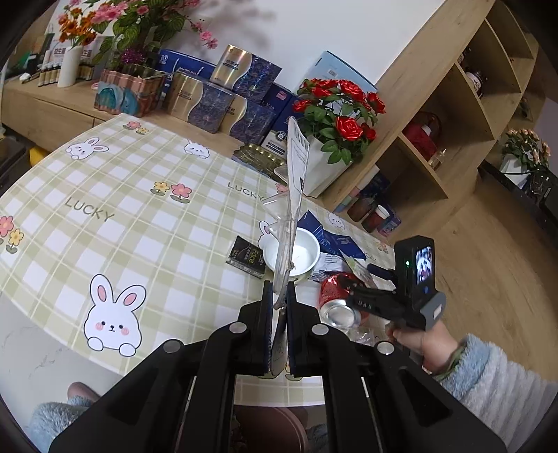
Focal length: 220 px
> How wide is the black packet, for grasping purposes?
A) 1.4 cm B) 6.2 cm C) 2.9 cm
B)
> How far do you reckon the black packet @ (247, 256) is from the red can @ (338, 300)?
A) 22.7 cm B) 15.5 cm
B)
> Work out how far the black packet is from the camera's viewpoint.
A) 8.7 cm B) 33.5 cm C) 17.1 cm
B)
